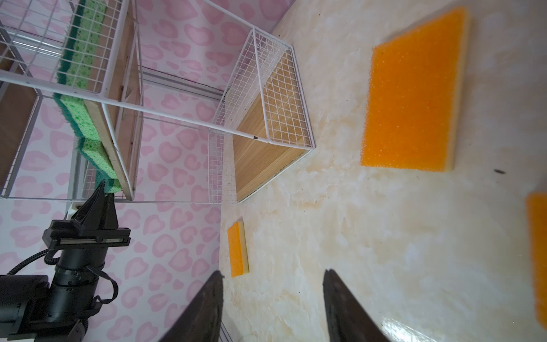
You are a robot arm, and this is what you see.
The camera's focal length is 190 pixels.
In tool coordinates, the vertical delta from the gripper's pointing axis to the orange sponge @ [416, 68] is 0.09 m up.
To be in line with the orange sponge @ [416, 68], the fingertips should slide 0.12 m right.
